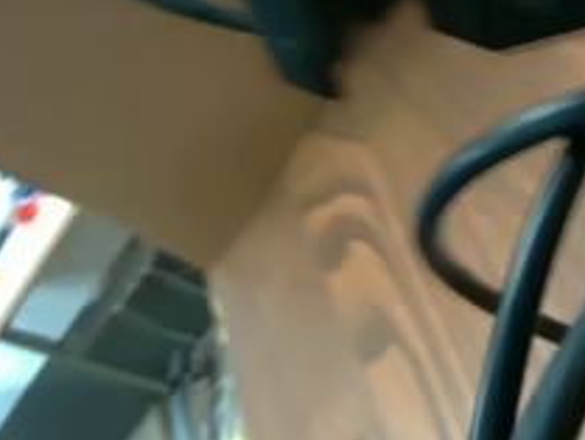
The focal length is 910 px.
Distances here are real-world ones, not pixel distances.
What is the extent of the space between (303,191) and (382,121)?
11.9 centimetres

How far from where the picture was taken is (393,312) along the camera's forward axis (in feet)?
2.238

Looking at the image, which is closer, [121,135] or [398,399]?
[398,399]

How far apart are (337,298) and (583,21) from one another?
24.01 inches

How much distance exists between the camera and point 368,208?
0.778 m

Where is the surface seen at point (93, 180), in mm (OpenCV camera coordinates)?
(-188, -39, 939)

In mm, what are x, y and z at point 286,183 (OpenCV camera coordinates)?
(-1, -37, 940)

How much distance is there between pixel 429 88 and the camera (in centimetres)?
77.1

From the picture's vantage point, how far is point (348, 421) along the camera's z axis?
26.62 inches

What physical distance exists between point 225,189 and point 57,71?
19.8 centimetres

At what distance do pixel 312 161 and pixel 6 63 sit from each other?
0.940 feet

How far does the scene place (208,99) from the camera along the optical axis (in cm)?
91.2

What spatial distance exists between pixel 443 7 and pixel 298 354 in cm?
62.7

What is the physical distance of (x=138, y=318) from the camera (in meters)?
2.672

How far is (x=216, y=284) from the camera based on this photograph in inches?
38.65

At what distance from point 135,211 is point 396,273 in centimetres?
35.5

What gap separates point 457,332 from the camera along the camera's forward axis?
1.990 feet

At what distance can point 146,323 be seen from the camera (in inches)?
105.91

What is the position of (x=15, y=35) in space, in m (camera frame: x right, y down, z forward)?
(-0.238, -0.164, 0.851)
